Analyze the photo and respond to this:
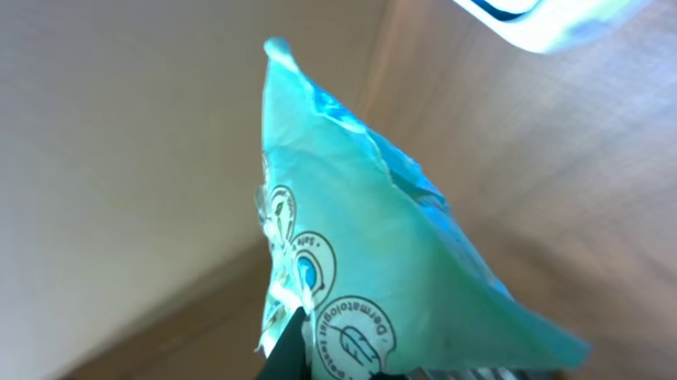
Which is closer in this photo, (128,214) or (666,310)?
(666,310)

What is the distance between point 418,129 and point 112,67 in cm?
32.0

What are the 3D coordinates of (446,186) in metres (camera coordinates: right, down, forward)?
(0.134, -0.005, 0.444)

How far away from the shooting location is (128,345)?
796mm

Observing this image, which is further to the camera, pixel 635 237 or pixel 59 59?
pixel 635 237

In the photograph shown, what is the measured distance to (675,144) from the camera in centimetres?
21.4

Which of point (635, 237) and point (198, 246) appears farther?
point (198, 246)

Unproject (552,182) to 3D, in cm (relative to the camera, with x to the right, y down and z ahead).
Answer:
(18.2, -0.6, 30.3)

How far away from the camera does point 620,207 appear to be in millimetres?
262

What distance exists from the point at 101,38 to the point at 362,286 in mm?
235

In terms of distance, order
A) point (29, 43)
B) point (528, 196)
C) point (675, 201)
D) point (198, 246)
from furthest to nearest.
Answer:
point (198, 246)
point (528, 196)
point (675, 201)
point (29, 43)

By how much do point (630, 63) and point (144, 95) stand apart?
0.33 metres

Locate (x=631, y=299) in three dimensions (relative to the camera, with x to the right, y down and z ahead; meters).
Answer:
(0.241, 0.090, 0.292)

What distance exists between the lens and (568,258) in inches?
12.95

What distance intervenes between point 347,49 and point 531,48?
0.756 feet

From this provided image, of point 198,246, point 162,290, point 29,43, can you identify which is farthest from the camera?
point 162,290

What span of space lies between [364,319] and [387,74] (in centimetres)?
40.6

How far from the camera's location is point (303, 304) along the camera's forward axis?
0.08 metres

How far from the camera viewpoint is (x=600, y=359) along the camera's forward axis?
1.172 feet

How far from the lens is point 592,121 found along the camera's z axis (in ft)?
0.82

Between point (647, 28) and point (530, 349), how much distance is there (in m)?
0.22

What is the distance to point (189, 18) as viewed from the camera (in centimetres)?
24.0

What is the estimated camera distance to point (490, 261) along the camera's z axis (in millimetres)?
442
